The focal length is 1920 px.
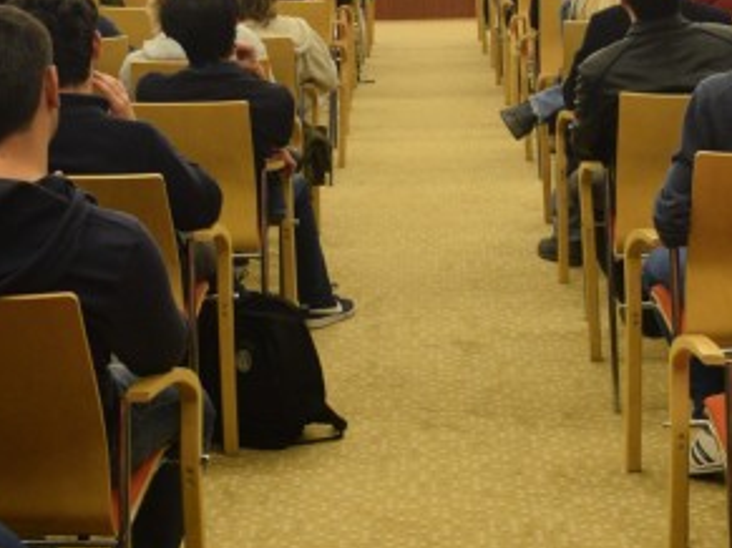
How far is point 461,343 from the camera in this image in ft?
19.4

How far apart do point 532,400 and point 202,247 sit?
3.94 feet

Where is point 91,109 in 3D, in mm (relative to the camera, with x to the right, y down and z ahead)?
(-602, -362, 4224)

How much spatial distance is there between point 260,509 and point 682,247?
1196 millimetres

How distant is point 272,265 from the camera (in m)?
6.96

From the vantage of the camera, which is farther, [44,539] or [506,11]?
[506,11]

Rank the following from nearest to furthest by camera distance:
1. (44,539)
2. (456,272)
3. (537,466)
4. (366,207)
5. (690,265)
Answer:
(44,539), (690,265), (537,466), (456,272), (366,207)

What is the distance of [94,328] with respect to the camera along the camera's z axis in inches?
124

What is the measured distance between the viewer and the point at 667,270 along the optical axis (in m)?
4.39

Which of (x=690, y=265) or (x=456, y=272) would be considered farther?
(x=456, y=272)

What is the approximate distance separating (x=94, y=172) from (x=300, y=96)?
280cm

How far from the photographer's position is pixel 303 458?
4886 millimetres

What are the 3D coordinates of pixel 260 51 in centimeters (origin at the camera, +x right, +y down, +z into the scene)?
(-34, -72, 622)

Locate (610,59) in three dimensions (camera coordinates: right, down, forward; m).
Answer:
(0.66, -0.58, 5.17)

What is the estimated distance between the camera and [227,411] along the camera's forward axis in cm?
484

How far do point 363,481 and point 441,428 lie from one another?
444mm

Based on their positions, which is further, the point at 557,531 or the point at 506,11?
the point at 506,11

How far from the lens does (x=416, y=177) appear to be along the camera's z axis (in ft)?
28.8

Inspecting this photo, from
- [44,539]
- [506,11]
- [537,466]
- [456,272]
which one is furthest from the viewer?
[506,11]

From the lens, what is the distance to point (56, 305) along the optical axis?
9.25ft

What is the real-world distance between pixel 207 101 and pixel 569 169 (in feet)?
4.42

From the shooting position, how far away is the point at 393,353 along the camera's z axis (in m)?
5.82

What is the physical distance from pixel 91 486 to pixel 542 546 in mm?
1406
